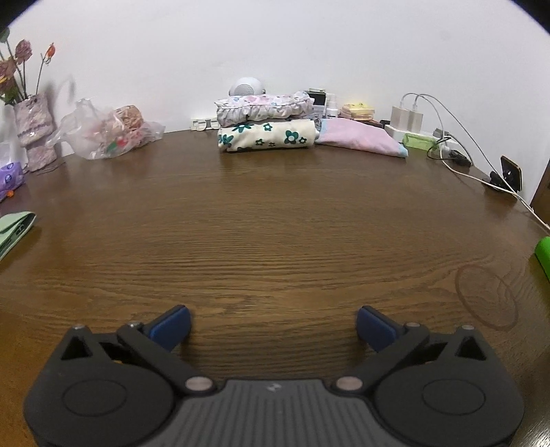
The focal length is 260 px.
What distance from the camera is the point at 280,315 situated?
165mm

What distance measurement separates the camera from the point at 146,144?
0.490m

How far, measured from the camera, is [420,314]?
0.162 meters

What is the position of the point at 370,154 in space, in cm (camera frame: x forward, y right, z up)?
(42.5, 17.1, 17.3)

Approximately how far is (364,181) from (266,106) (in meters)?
0.198

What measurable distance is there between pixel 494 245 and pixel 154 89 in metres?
0.773

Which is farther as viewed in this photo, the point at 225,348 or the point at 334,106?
the point at 334,106

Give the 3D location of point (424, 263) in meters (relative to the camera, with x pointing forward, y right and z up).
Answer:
(0.203, 0.132, -0.012)

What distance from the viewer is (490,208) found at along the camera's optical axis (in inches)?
11.86

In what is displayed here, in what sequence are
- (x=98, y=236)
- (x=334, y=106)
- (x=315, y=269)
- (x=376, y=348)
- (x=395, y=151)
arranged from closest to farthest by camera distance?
(x=376, y=348) < (x=315, y=269) < (x=98, y=236) < (x=395, y=151) < (x=334, y=106)

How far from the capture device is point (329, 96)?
509 millimetres

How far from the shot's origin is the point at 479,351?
0.201ft

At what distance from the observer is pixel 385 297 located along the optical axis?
176 mm

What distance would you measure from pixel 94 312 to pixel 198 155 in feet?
1.068

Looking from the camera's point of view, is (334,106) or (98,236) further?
(334,106)

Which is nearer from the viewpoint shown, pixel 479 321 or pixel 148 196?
pixel 479 321

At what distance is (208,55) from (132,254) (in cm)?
55.7

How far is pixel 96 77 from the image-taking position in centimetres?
46.2

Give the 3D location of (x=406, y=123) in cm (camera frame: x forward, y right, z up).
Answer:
(51.8, 31.9, 31.0)

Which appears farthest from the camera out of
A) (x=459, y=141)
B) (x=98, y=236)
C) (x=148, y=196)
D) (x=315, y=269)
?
(x=459, y=141)

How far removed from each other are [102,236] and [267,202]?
18.6 cm

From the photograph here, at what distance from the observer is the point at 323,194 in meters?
0.294

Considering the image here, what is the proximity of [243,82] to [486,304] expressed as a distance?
0.599 metres
